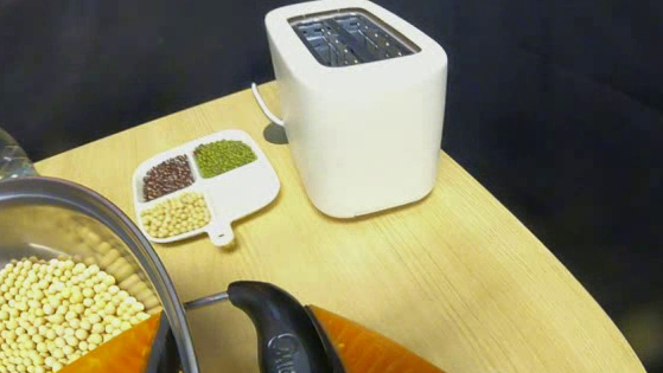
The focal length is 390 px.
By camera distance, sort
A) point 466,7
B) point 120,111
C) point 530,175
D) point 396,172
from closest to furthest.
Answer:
point 396,172 → point 120,111 → point 466,7 → point 530,175

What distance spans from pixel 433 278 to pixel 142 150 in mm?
392

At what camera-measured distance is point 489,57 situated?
2.251ft

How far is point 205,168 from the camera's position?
1.291ft

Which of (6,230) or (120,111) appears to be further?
(120,111)

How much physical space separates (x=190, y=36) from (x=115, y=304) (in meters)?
0.50

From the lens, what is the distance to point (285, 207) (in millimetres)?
362

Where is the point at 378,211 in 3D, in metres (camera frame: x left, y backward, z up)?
(-0.045, -0.351, -0.026)

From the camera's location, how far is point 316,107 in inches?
10.16

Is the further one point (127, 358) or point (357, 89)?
point (357, 89)

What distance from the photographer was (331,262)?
1.029 ft

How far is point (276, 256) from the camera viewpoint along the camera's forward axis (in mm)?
321

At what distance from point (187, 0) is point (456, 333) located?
58.4 centimetres

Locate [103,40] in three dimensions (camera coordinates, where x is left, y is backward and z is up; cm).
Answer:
(33.5, -45.8, 25.0)

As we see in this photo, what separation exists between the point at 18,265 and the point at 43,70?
0.43m

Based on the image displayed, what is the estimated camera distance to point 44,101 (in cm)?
46.6

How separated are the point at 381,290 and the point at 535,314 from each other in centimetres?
13.2

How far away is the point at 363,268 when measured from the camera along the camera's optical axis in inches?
12.06

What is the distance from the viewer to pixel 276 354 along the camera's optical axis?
0.371 feet

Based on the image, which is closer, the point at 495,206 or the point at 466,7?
the point at 495,206

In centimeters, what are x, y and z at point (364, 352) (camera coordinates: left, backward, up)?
(-1.4, -11.7, -6.3)

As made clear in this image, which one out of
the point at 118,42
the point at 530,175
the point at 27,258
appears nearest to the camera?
the point at 27,258

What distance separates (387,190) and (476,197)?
3.98 inches
